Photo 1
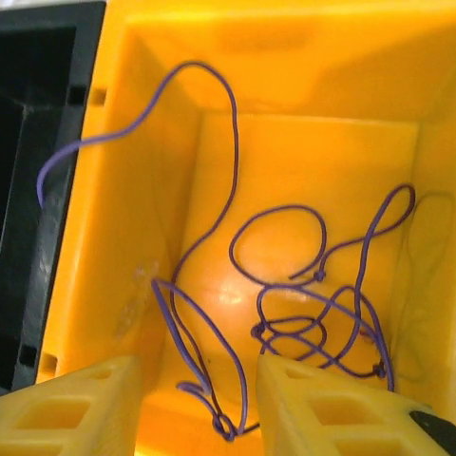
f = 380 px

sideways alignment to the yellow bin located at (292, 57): 31 millimeters right.
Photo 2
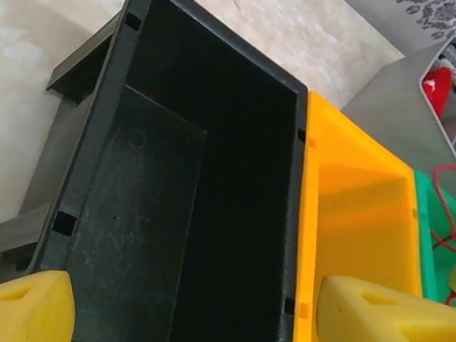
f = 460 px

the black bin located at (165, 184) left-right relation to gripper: Left.
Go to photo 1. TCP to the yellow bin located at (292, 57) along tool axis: 66 millimeters.
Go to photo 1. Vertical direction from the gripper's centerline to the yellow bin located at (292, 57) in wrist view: Up.
